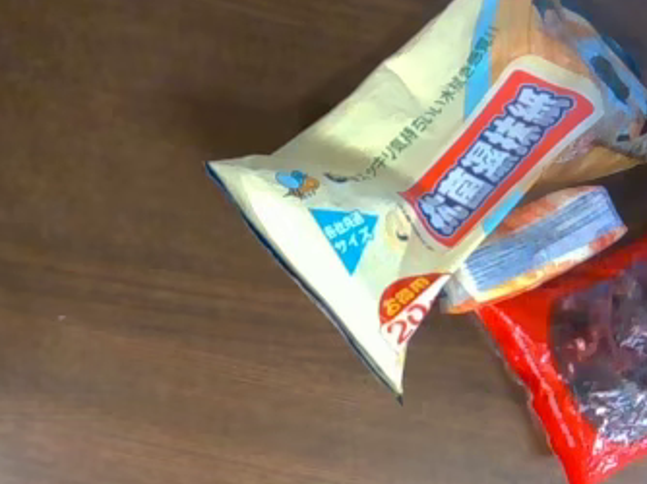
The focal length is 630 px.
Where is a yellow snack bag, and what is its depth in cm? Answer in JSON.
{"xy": [504, 103], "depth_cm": 28.1}
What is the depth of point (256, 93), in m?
0.327
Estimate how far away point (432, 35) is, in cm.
30.6
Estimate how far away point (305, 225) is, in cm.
26.9
